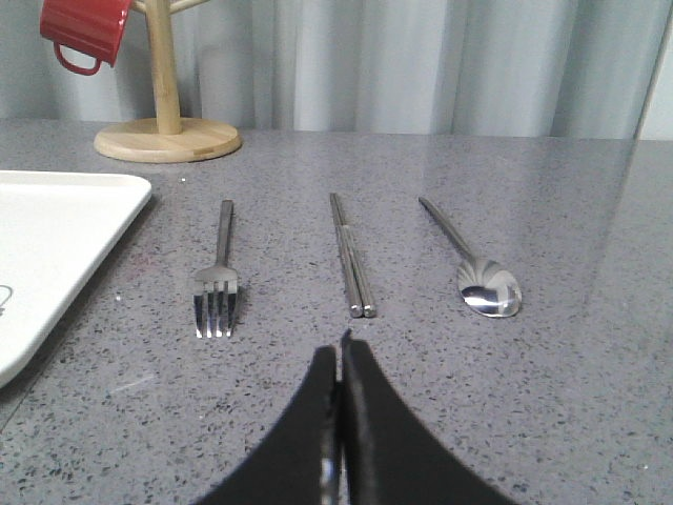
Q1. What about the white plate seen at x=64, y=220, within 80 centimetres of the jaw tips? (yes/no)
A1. yes

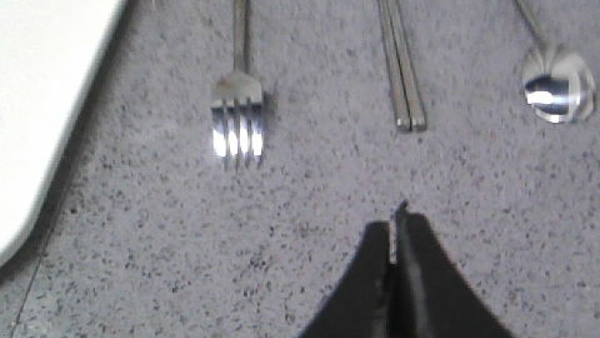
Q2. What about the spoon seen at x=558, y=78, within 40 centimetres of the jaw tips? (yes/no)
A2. yes

